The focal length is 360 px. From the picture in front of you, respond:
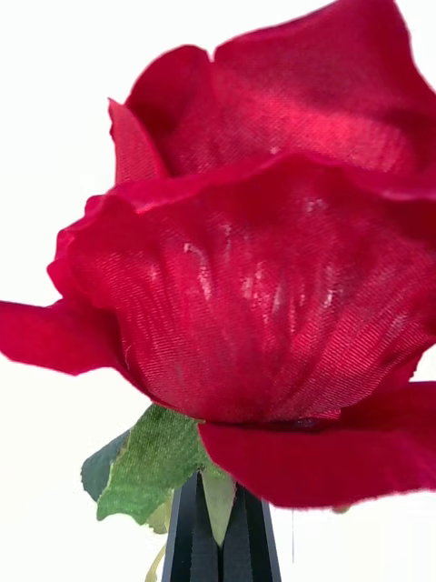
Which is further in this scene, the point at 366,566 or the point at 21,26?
the point at 366,566

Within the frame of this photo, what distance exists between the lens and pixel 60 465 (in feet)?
0.689

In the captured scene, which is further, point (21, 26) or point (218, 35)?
point (218, 35)

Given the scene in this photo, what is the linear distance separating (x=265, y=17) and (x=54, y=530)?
0.348m

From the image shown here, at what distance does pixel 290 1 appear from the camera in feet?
0.773

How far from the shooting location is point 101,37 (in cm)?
21.2

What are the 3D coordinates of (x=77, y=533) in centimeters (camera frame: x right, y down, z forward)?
(-8.2, 14.6, 21.4)

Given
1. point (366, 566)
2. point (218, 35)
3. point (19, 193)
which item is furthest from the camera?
point (366, 566)

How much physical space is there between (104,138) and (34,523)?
23.1 centimetres

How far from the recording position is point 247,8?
23.0 centimetres

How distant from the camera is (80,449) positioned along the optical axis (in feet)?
0.695

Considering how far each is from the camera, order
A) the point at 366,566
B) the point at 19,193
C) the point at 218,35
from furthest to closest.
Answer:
the point at 366,566 → the point at 218,35 → the point at 19,193

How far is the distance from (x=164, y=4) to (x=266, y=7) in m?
0.067

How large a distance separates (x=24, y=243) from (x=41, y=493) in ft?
0.480

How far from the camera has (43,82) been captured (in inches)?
8.11

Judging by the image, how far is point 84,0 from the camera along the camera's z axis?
209 mm

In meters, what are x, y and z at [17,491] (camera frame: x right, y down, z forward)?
(-0.114, 0.116, 0.205)

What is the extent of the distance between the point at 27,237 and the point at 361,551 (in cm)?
30.5

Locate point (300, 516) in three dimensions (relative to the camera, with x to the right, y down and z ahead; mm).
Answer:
(60, 156, 245)

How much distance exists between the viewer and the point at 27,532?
0.681 feet

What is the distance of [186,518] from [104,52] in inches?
9.59

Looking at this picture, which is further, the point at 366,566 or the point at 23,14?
the point at 366,566

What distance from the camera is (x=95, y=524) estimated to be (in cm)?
21.6
